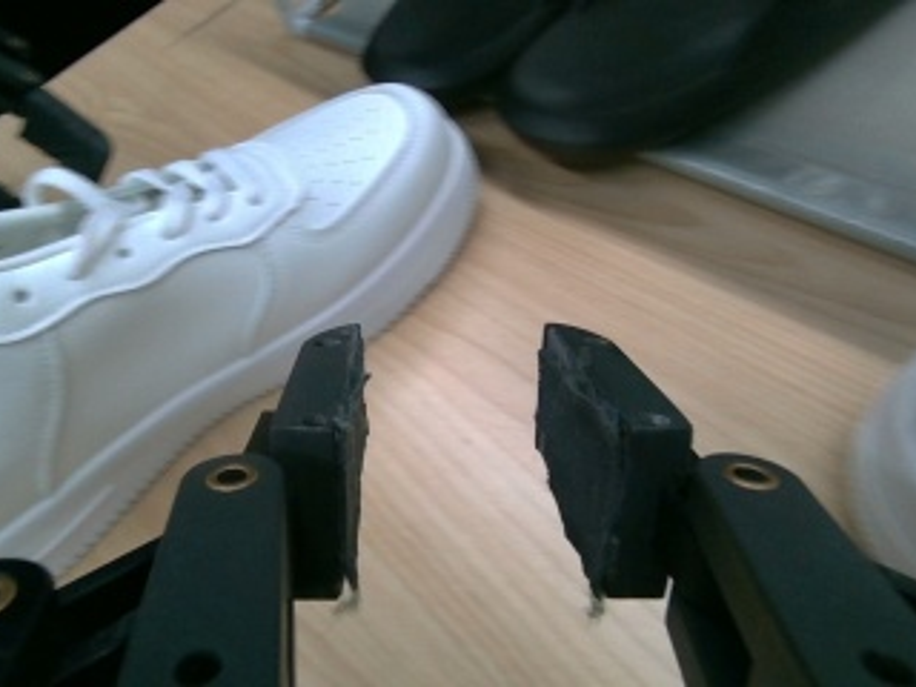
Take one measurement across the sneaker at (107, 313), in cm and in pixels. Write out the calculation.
Real size ≈ 9.7 cm
Endpoints: (26, 205), (196, 431)
Apparent size = √((196 − 26)² + (431 − 205)²) = 283 px
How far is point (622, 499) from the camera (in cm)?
7.5
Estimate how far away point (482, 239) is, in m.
0.27
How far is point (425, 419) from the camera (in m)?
0.23
